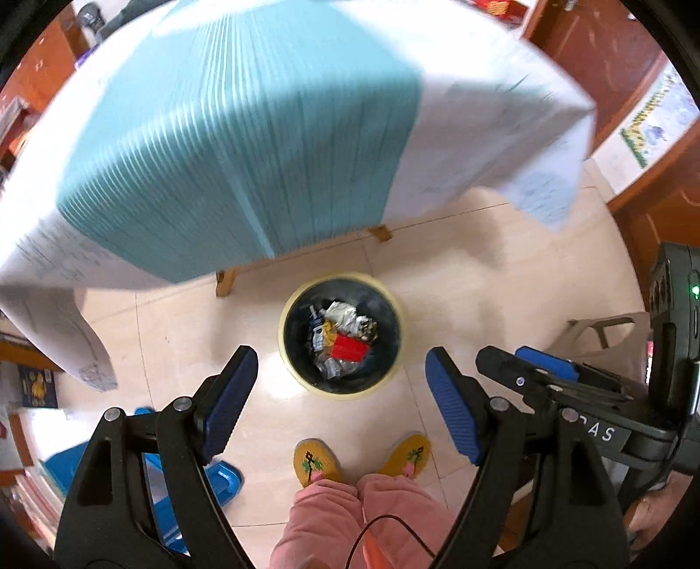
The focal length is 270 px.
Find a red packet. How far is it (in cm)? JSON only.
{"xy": [346, 348], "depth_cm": 64.2}
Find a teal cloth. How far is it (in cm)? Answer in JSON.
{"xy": [246, 137], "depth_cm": 12.4}
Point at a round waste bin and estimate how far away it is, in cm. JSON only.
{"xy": [358, 289], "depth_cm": 60.3}
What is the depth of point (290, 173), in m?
0.161
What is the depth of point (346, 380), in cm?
63.8
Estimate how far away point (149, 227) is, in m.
0.153
